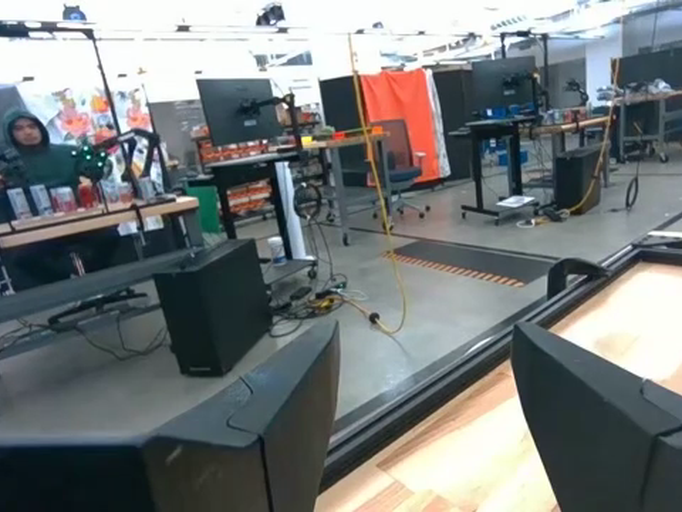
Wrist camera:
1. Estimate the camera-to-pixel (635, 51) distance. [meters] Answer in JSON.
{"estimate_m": 4.60}
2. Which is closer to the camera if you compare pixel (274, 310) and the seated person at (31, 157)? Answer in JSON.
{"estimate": "seated person at (31, 157)"}
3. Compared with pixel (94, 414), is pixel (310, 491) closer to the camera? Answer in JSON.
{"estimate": true}
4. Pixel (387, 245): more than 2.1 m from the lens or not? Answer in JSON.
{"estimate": true}
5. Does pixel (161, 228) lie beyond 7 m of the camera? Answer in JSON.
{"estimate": false}
